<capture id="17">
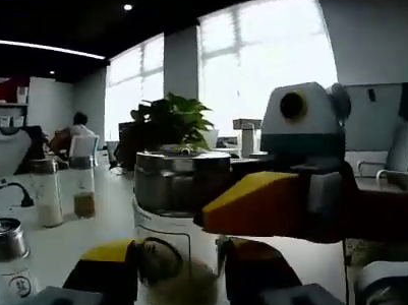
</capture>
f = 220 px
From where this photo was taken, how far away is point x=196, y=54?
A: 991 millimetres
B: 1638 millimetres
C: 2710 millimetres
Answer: C
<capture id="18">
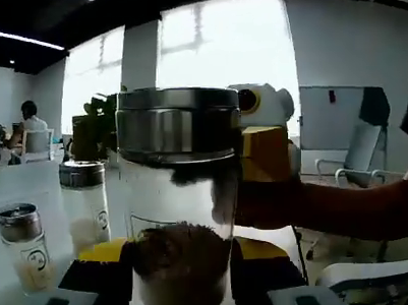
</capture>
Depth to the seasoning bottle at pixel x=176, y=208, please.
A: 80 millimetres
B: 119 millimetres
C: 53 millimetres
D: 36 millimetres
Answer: A
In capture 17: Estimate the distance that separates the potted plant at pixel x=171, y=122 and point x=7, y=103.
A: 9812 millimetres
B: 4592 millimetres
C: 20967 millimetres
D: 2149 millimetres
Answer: B
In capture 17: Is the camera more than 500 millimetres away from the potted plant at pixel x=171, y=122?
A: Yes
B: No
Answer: A
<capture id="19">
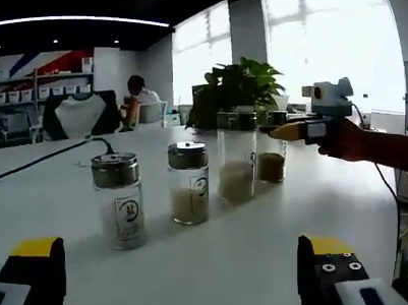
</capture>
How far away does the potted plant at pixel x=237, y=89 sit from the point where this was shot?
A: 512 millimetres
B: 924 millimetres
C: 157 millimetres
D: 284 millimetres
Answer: B
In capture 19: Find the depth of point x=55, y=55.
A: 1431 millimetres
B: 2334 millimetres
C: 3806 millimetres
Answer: C
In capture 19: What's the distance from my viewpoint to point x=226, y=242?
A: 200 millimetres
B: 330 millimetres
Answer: A
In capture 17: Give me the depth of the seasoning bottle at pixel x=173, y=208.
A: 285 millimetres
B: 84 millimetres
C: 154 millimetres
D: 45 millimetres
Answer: B
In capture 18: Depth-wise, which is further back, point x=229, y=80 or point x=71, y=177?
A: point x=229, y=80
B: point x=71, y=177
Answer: A
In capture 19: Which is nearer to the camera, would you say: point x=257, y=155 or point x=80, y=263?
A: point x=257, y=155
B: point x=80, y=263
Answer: B
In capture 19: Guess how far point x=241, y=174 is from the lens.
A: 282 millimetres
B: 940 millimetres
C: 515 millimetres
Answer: A
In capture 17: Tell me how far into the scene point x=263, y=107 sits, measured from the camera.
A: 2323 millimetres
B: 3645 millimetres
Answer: A
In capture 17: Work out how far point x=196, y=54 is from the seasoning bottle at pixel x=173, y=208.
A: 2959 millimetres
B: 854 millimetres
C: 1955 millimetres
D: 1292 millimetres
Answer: A
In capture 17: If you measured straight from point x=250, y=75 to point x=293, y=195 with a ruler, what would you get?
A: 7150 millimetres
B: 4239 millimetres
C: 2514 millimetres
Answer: C
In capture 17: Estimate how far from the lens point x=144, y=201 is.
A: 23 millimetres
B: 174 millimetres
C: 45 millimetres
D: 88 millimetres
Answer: D
